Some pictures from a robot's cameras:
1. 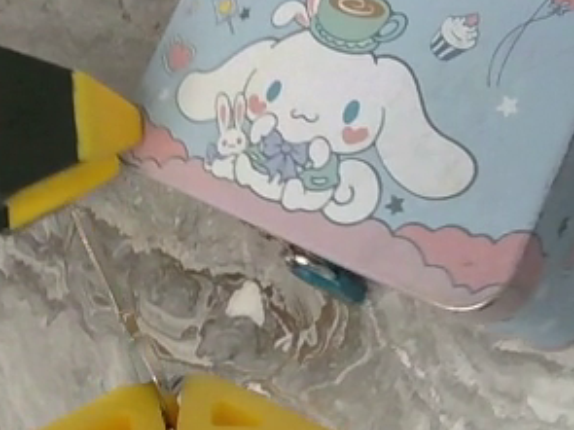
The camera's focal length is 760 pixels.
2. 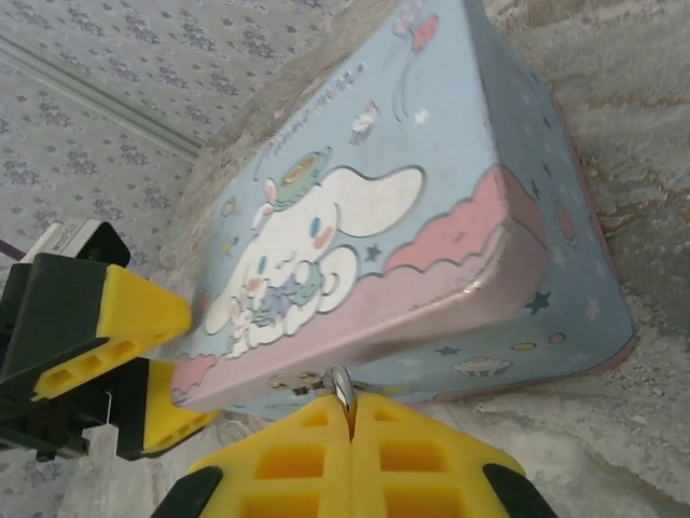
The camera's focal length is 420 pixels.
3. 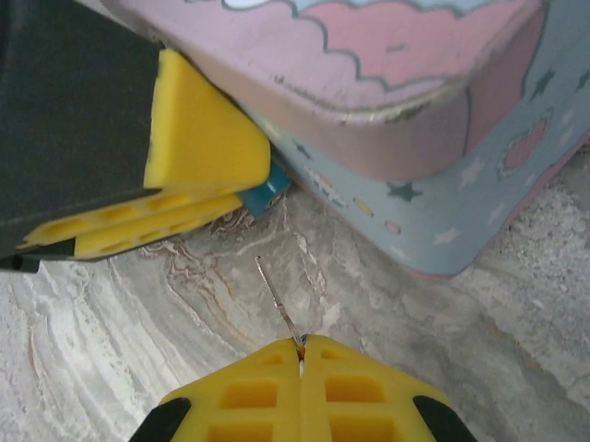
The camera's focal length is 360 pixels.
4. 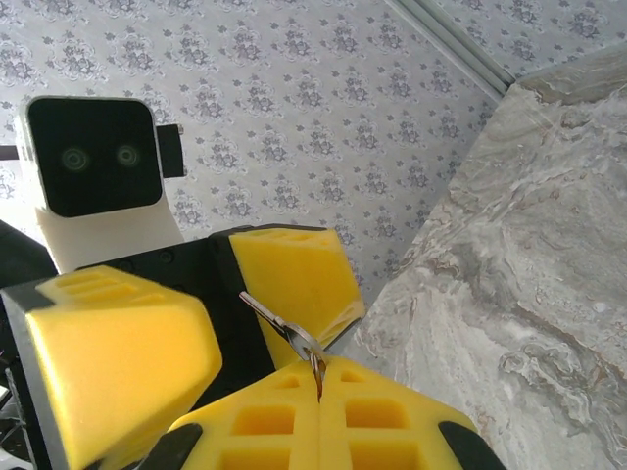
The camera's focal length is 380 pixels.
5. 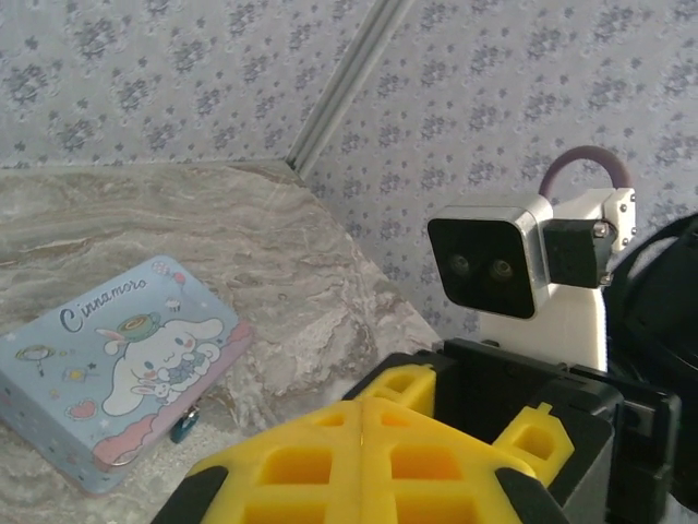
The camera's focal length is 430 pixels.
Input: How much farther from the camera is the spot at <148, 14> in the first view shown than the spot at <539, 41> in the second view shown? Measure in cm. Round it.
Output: 25 centimeters
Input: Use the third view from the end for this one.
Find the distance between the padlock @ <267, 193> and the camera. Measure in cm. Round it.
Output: around 11 centimeters
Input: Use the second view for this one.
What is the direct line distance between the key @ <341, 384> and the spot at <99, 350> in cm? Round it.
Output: around 12 centimeters
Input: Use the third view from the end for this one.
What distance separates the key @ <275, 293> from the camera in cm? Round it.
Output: around 14 centimeters
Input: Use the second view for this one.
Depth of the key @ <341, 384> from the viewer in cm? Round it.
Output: around 9 centimeters
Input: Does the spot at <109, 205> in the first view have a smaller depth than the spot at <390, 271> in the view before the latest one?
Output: yep
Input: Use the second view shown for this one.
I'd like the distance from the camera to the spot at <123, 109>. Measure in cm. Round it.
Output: around 75 centimeters
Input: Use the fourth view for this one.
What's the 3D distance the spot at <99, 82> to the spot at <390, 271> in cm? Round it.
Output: around 61 centimeters
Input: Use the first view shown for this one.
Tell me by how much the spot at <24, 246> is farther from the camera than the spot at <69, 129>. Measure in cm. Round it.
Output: around 18 centimeters
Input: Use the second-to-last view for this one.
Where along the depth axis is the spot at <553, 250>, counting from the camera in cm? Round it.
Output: around 42 centimeters
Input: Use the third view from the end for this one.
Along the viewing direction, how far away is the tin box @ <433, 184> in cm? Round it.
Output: around 6 centimeters
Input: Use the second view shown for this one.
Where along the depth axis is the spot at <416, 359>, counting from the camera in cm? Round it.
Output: around 12 centimeters
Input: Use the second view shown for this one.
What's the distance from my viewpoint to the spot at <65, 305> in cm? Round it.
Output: around 17 centimeters
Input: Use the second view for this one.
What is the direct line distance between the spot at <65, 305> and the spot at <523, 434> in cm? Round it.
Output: around 18 centimeters
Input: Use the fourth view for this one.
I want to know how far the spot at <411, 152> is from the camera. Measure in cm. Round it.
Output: around 74 centimeters
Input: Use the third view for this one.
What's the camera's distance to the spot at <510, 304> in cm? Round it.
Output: around 12 centimeters
